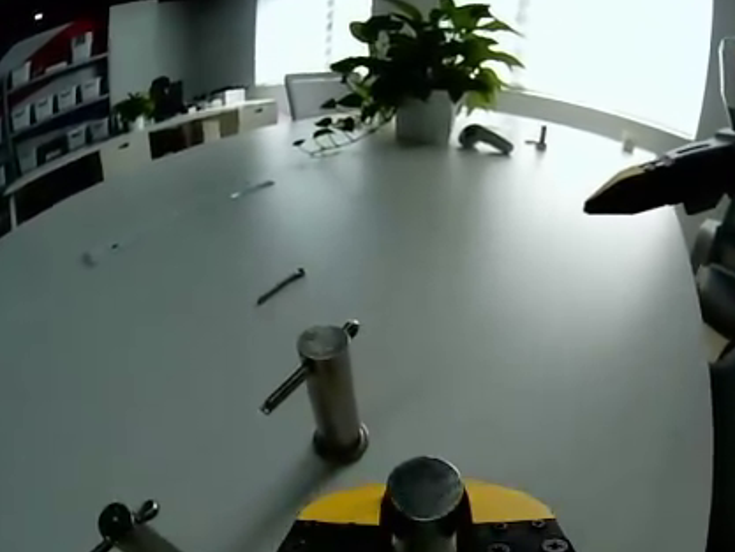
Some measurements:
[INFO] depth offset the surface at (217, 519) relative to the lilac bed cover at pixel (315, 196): not visible
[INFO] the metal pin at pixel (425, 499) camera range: 80 mm
